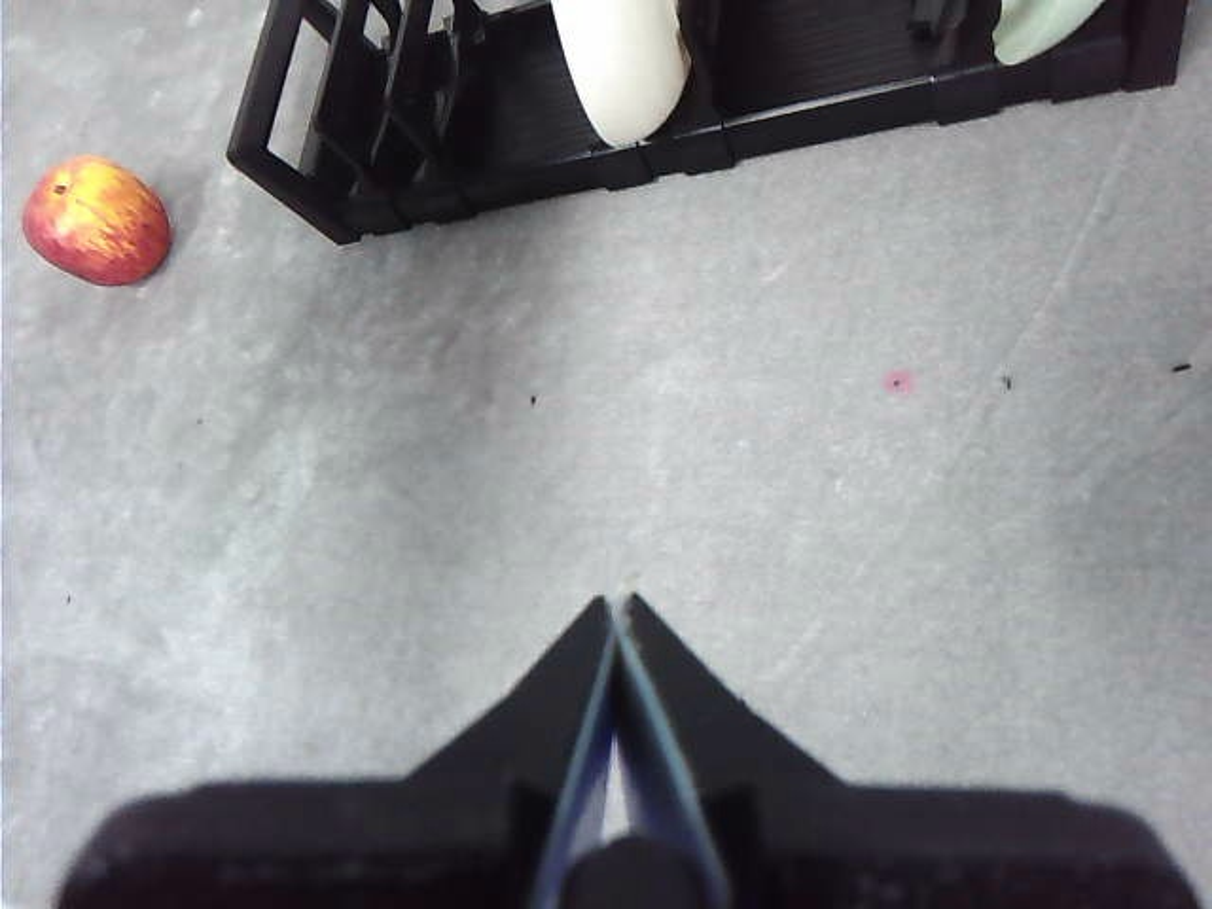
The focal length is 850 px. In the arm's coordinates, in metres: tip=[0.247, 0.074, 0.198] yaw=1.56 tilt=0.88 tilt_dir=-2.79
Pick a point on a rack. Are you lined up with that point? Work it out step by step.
Rack: pixel (686, 150)
Where the gripper would land if lowered straight down: (834, 747)
Error right in the picture ≈ -0.034 m
Error up in the picture ≈ 0.251 m
Picture right, in the arm's axes = (cos(yaw), sin(yaw)) = (cos(1.56), sin(1.56)) = (0.011, 1.000)
Picture up, in the arm's axes = (-sin(yaw), cos(yaw)) = (-1.000, 0.011)
Move = error right × picture right + error up × picture up = -0.034 × (0.011, 1.000) + 0.251 × (-1.000, 0.011) = (-0.251, -0.031) m
New position = tip + move = (0.247, 0.074) + (-0.251, -0.031) = (-0.004, 0.043) m
Distance to move = √((-0.251)² + (-0.031)²) = 0.253 m
Lined up (within 0.02 m)? 0.253 ≥ 0.02, so no
